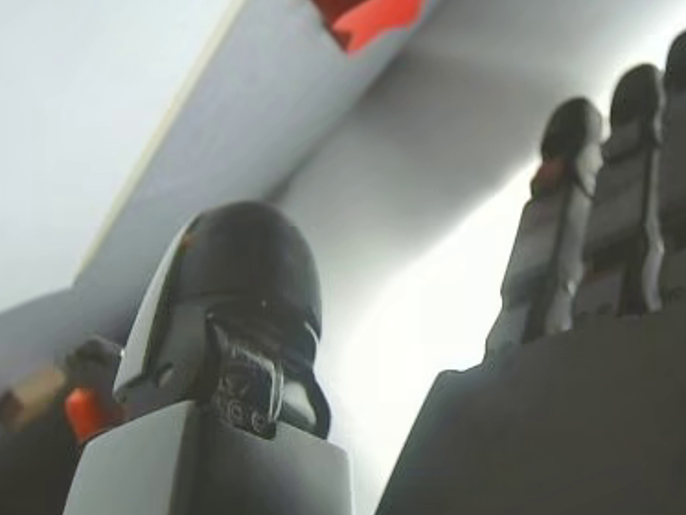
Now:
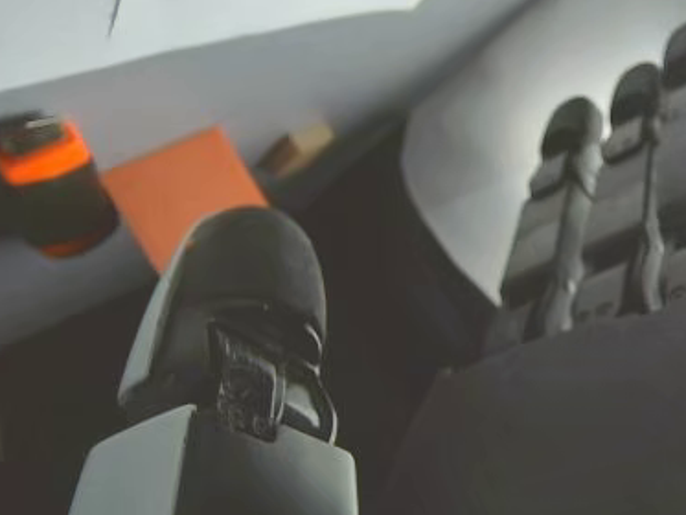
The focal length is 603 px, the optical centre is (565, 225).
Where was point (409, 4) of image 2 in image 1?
[69, 281]
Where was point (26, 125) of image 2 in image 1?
out of view
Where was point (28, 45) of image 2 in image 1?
out of view
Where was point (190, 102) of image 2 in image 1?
out of view
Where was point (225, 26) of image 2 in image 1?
out of view
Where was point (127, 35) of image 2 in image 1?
out of view
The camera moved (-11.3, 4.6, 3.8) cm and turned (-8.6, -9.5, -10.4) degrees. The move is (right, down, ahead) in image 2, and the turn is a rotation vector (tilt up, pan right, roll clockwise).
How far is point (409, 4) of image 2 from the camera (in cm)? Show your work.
Same point in image 1: (69, 281)
Lens distortion: small
Corrected for the turn = (69, 281) rotated by (8.6, 9.5, 10.4) degrees = (220, 117)
Disparity in x = 220 − 409 = -189 px
Pixels from centre = 220 − 565 = -345 px
Depth = (focal length × move right − pixels from centre × move ahead) ÷ disparity = (603 × (-11.3) − (-345) × 3.8) ÷ (-189) = (-6813.9 − (-1311)) ÷ (-189) = -5502.9 ÷ (-189) = 29.1 cm
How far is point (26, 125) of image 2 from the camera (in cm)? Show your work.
Same point in image 1: out of view, so can't triangulate
Depth by eye ≈ 20.4 cm
